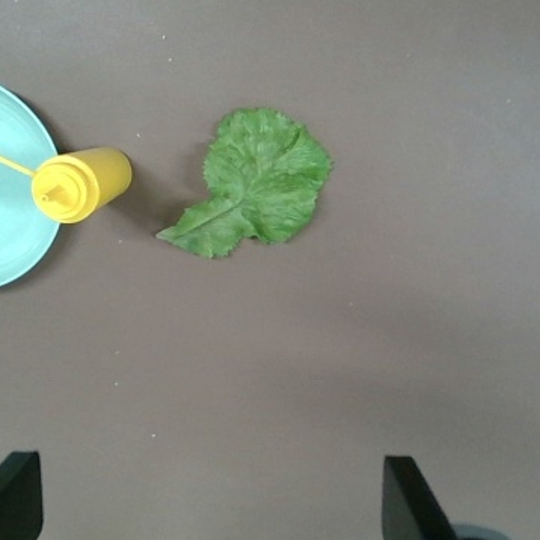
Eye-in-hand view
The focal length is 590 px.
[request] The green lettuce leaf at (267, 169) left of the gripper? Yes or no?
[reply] no
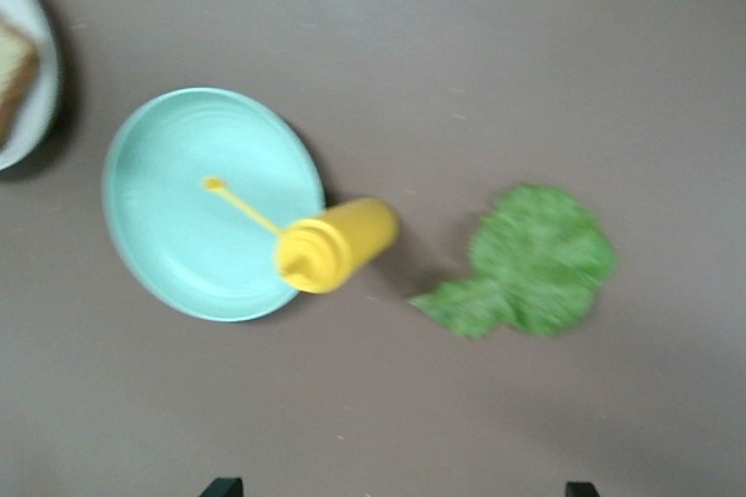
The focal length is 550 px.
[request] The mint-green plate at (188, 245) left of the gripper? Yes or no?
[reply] yes
